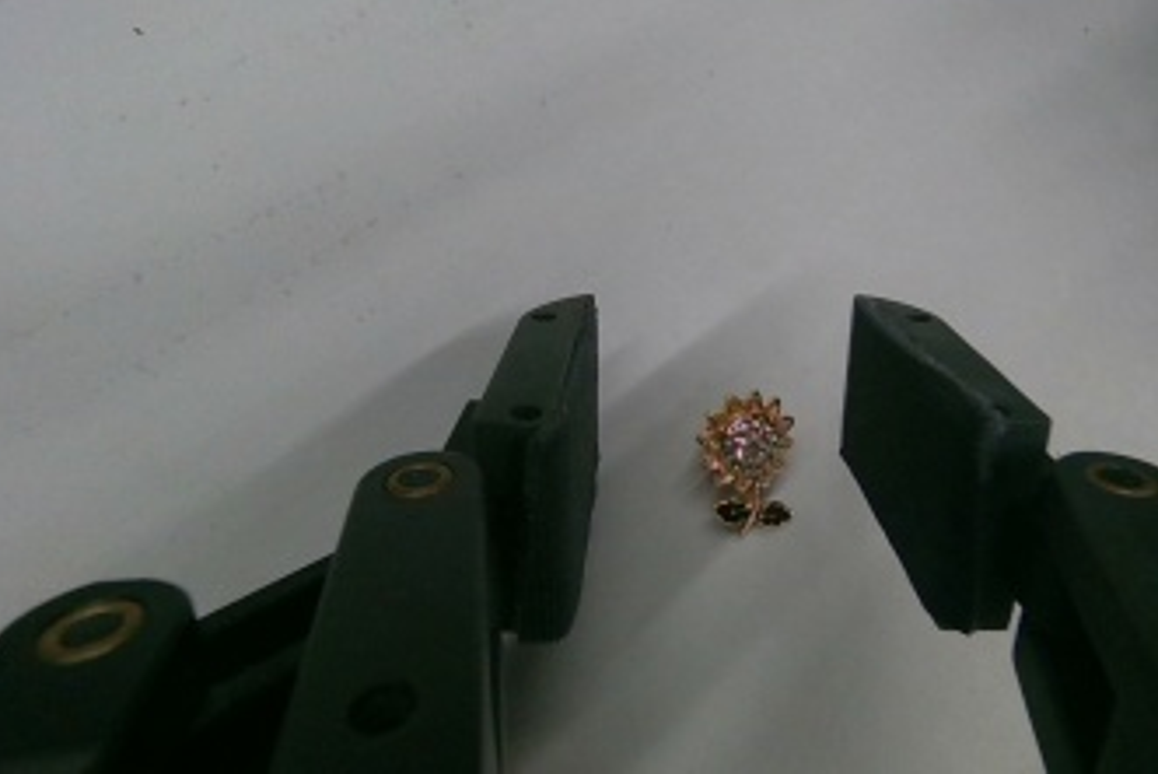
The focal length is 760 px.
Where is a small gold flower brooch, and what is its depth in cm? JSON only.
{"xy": [743, 457], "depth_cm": 11.2}
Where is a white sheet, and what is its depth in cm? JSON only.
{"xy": [456, 127], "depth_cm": 12.1}
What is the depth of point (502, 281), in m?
0.12
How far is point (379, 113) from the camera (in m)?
0.12
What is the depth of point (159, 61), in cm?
10.9
